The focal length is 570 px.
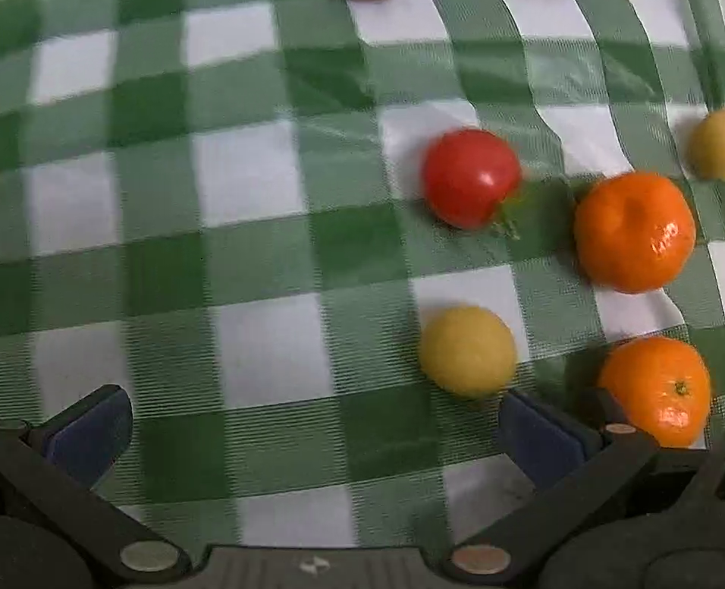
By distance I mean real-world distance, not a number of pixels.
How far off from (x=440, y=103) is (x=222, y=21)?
84 millimetres

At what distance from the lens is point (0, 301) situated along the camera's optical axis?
0.526ft

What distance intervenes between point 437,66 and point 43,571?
0.184 meters

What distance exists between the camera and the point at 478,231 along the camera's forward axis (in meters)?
0.175

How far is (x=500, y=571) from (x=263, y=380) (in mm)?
112

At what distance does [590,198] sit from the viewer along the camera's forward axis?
162 mm

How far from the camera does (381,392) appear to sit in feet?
0.534

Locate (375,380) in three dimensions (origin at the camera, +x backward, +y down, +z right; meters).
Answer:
(-0.163, 0.025, 0.004)

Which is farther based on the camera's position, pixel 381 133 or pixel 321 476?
pixel 381 133

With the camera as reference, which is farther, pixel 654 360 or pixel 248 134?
pixel 248 134

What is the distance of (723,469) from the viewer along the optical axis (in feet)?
0.254

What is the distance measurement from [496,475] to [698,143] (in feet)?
0.471

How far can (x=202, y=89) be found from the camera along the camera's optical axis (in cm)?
17.7

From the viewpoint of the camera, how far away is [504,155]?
16.0 centimetres

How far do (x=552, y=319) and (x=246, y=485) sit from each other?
0.344 ft

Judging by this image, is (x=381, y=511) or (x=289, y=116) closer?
(x=381, y=511)

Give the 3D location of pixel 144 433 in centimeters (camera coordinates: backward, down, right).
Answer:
(-15.6, 4.2, -6.4)

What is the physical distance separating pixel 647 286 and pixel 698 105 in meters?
0.095

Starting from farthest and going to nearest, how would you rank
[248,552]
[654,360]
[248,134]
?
[248,134] → [654,360] → [248,552]

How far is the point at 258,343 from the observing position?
0.164m

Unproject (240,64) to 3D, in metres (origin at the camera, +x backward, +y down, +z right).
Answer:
(-0.179, -0.079, -0.041)

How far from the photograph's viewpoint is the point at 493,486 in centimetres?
15.8

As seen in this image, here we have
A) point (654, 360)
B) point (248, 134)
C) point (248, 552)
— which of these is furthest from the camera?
point (248, 134)
